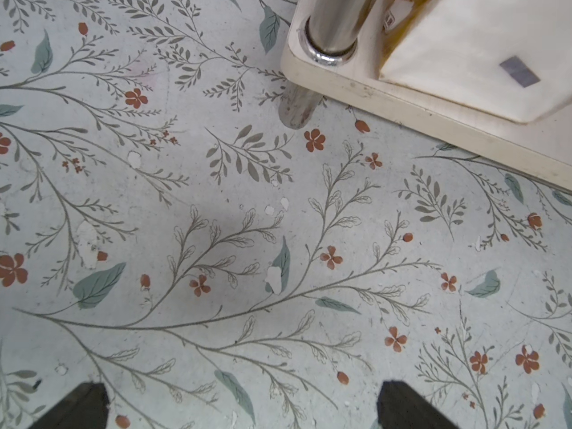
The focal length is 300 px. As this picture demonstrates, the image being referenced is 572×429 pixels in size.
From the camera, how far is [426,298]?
0.675 feet

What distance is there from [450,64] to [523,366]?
0.185m

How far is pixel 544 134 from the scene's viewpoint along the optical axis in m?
0.175

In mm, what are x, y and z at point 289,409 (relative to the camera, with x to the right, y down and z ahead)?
(1, 105, 168)

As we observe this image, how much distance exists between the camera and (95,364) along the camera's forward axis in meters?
0.150

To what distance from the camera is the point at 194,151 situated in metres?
0.195

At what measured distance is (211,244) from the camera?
18.2 centimetres

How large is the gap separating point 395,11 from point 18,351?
24.8 centimetres

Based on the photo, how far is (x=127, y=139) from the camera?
0.611ft

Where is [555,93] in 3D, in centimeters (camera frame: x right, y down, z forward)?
(11.6, -4.9, 14.9)

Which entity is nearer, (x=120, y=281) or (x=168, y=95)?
(x=120, y=281)

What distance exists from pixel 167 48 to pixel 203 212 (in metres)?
0.117

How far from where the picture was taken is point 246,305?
17.7 cm

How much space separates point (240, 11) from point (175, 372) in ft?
0.790

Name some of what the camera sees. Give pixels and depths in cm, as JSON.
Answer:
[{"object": "floral table", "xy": [168, 241], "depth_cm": 17.6}]

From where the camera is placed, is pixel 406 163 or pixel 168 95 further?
pixel 406 163

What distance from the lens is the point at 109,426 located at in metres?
0.144
